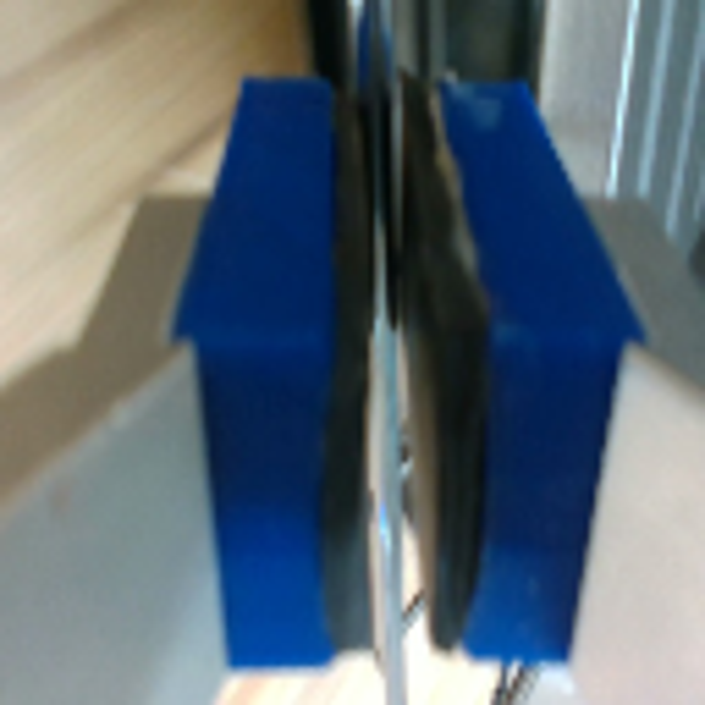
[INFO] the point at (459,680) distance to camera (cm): 47.8
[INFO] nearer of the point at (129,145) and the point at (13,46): point at (13,46)
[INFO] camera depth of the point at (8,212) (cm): 14.3
